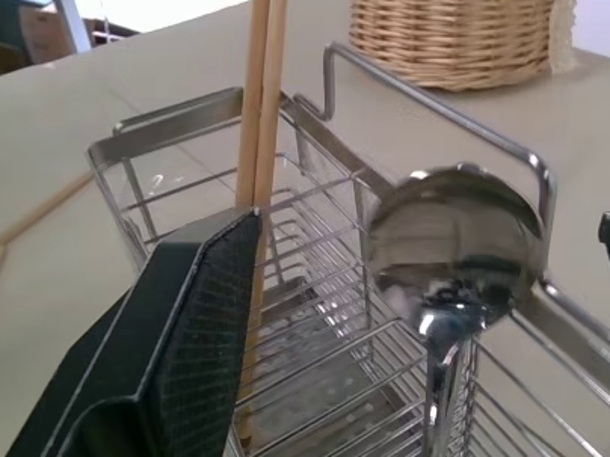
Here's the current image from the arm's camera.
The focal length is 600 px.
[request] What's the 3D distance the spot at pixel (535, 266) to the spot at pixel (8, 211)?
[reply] The vector from the spot at pixel (535, 266) to the spot at pixel (8, 211) has a length of 421 mm.
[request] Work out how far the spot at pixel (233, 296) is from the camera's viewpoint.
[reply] The estimated depth of the spot at pixel (233, 296) from the camera is 87 mm.
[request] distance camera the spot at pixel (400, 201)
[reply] The camera sees the spot at pixel (400, 201) at a depth of 135 mm.
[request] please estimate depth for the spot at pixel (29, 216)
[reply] Along the camera's viewing axis, the spot at pixel (29, 216) is 445 mm out.
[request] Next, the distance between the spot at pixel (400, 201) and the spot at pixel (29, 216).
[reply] The spot at pixel (400, 201) and the spot at pixel (29, 216) sit about 382 mm from each other.
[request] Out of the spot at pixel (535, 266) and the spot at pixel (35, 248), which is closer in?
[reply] Of the spot at pixel (535, 266) and the spot at pixel (35, 248), nearest the camera position is the spot at pixel (535, 266).
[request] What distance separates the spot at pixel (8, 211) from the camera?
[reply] The spot at pixel (8, 211) appears at a camera distance of 455 mm.
